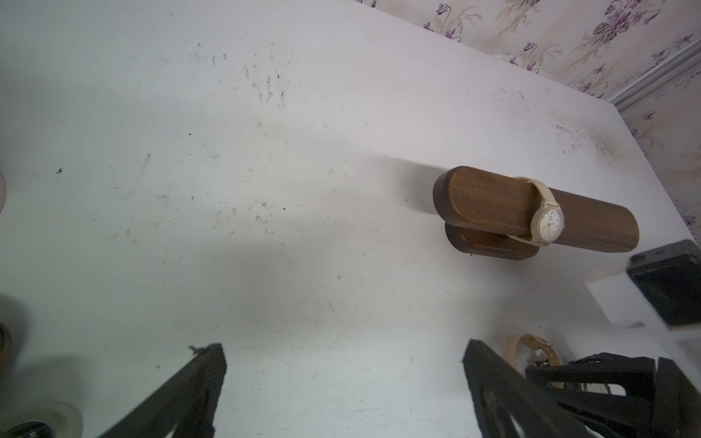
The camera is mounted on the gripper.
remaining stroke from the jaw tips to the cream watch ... 13.2 centimetres
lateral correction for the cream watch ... 18.1 centimetres right
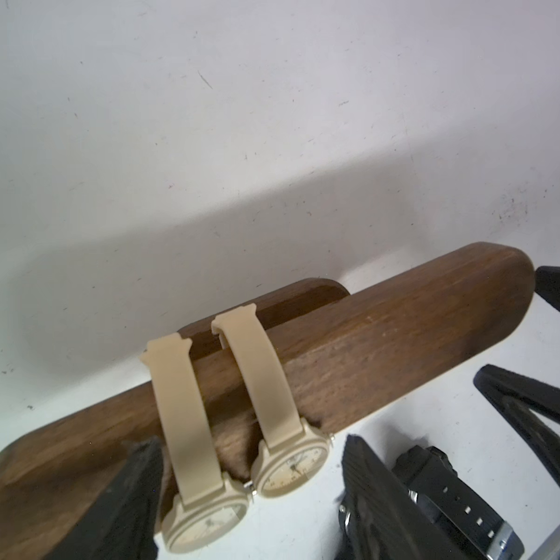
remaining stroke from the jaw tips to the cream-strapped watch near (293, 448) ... 1.1 centimetres
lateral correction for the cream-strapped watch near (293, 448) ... 1.3 centimetres right
